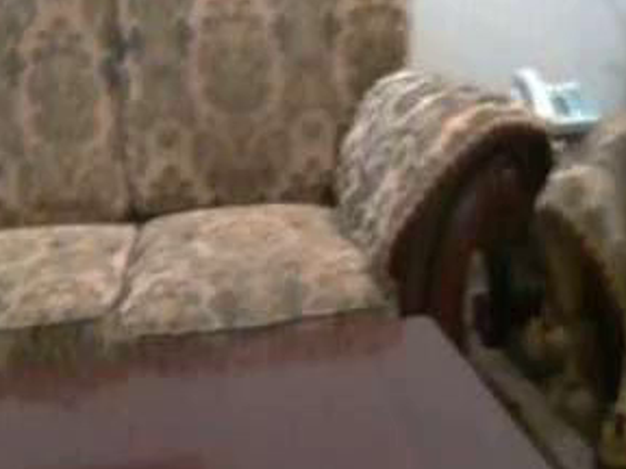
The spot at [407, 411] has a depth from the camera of 31.1 in.
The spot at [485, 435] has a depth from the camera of 29.1 in.
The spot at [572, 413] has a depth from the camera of 53.7 in.
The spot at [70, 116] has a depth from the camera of 70.9 in.
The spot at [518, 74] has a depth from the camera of 83.9 in.
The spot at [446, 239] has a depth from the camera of 53.9 in.
